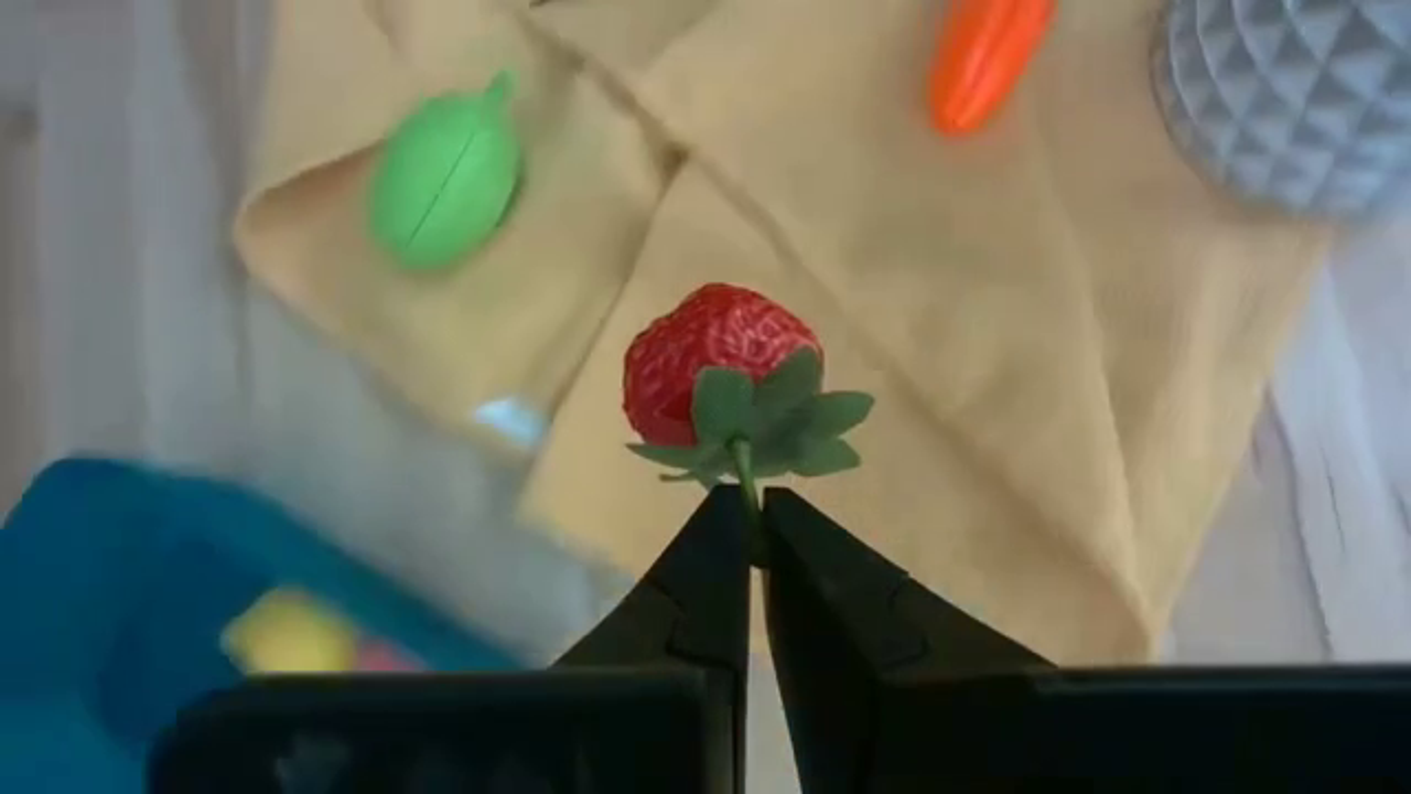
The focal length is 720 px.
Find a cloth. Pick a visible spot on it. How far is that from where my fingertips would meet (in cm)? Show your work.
Where the fingertips would meet: at (772, 518), depth: about 10.9 cm
Cloth: at (1037, 287), depth: about 26.4 cm
Forward = object depth - fingertip depth = 26.4 - 10.9 = 15.5 cm
Right of the fingertips: about 11.3 cm
Down from the fingertips: about -5.8 cm
Total distance = sqrt(forward^2 + right^2 + down^2) = sqrt(15.5^2 + 11.3^2 + (-5.8)^2) = 20.0 cm
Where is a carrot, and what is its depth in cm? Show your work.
Pixel: (993, 34)
Edge pixels: (941, 49), (1019, 73)
Size in the image = sqrt((1019 - 941)^2 + (73 - 49)^2) = 82 px
Real size: about 3.0 cm
Depth = focal length * real size / size in the image = 720 * 3.0 / 82 = 26.3 cm
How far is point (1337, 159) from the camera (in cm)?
24.1
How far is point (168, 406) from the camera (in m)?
0.29
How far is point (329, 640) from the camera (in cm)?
24.0
